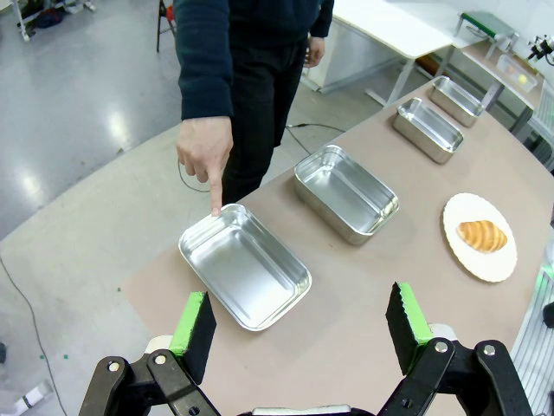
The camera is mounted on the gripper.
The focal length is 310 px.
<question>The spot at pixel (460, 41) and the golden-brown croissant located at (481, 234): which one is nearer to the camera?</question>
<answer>golden-brown croissant located at (481, 234)</answer>
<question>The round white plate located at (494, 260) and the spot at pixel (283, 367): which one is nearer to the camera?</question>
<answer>spot at pixel (283, 367)</answer>
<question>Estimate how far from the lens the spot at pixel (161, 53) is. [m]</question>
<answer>2.330</answer>
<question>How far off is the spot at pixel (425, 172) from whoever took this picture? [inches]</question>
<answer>27.0</answer>
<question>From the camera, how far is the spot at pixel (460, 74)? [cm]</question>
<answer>284.8</answer>
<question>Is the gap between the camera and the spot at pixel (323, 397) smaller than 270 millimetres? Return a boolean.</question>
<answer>False</answer>
